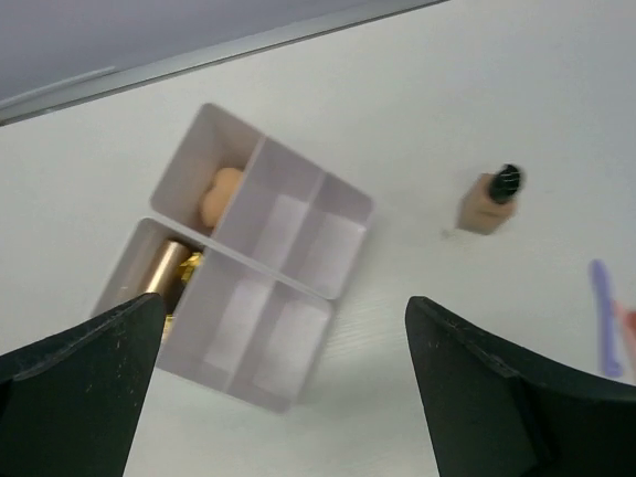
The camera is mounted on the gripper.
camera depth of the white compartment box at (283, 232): 422 mm
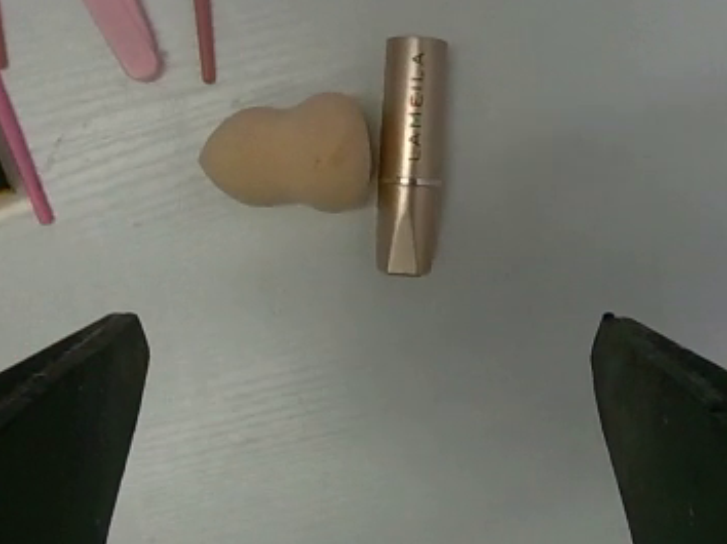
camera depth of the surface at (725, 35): 281 mm
